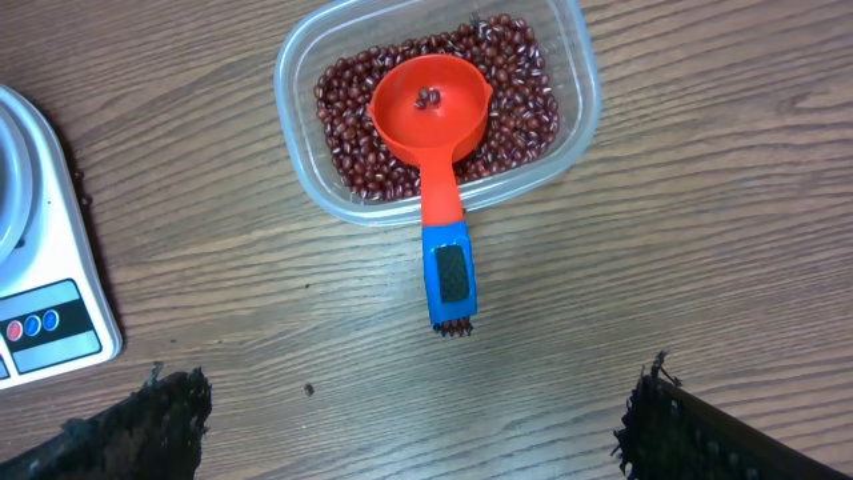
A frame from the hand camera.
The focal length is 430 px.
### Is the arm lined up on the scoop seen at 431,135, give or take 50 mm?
yes

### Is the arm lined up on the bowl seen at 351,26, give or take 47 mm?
no

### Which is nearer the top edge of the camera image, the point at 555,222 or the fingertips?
the point at 555,222

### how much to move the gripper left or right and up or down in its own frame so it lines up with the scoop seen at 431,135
right by 4 mm and up by 20 mm

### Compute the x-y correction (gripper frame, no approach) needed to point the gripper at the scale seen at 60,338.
left by 254 mm and down by 116 mm

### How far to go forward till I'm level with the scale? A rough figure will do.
around 169 mm

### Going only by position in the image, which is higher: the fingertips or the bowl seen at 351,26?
the bowl seen at 351,26

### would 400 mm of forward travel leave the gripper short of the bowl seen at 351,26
no

